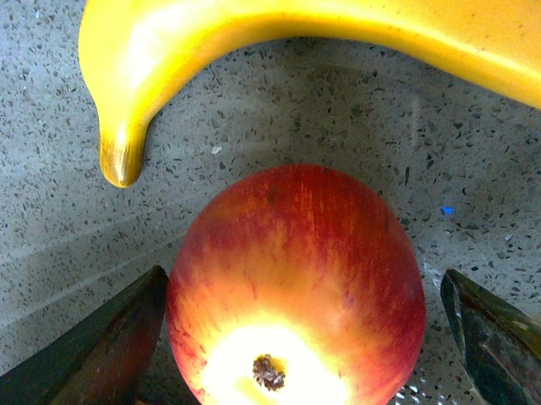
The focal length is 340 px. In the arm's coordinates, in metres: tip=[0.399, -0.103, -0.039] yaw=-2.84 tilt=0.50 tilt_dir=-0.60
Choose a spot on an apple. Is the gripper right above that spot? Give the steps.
Apple: pixel (296, 297)
Spot straight below the gripper: (299, 278)
Error right in the picture ~ 0.007 m
Error up in the picture ~ 0.008 m (measured in the arm's xy plane; from this camera angle, the point appears below the landing spot)
Picture right, in the arm's axes = (cos(yaw), sin(yaw)) = (cos(-2.84), sin(-2.84)) = (-0.955, -0.297)
Picture up, in the arm's axes = (-sin(yaw), cos(yaw)) = (0.297, -0.955)
Move = error right * picture right + error up * picture up = 0.007 * (-0.955, -0.297) + 0.008 * (0.297, -0.955) = (-0.004, -0.010) m
Target = tip + move = (0.399, -0.103) + (-0.004, -0.010) = (0.395, -0.113) m
Length of the move = sqrt((-0.004)**2 + (-0.010)**2) = 0.011 m
Lined up (within 0.02 m)? 0.011 < 0.02, so yes
